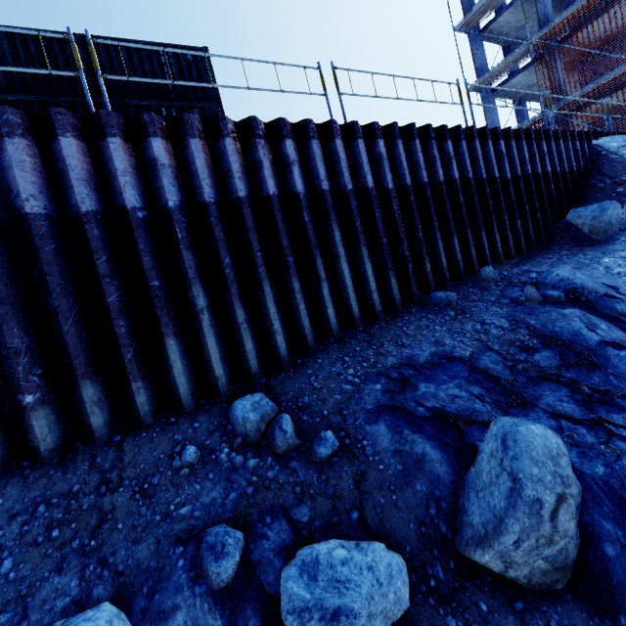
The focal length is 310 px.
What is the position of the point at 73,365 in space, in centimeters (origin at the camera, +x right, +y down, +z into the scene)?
(-280, 61, 367)

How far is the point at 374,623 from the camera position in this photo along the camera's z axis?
2.09 m

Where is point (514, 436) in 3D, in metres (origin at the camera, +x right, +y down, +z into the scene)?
(1.60, 0.98, 2.49)

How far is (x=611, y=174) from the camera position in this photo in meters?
9.29

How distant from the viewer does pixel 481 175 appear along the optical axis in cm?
742

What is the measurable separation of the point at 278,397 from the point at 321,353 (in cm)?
103

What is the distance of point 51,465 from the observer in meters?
3.48

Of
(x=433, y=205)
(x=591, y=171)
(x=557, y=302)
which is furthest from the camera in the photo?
(x=591, y=171)

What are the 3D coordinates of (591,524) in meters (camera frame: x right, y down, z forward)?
(2.11, 1.60, 2.37)

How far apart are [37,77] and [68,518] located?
1027 centimetres

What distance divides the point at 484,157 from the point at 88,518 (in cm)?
979

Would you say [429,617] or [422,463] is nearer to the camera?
[429,617]

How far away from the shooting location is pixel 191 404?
422 centimetres

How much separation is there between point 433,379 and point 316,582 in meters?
2.81

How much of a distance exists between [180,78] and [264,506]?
11.4 metres

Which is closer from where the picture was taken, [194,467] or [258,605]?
[258,605]

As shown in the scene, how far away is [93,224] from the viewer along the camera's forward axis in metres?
3.84

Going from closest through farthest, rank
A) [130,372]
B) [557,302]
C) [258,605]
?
[258,605], [130,372], [557,302]

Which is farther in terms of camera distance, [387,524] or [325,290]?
[325,290]

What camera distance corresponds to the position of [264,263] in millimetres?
4832

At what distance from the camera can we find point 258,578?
2713mm

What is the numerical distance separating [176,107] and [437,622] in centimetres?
1034

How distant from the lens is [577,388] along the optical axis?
12.8 ft
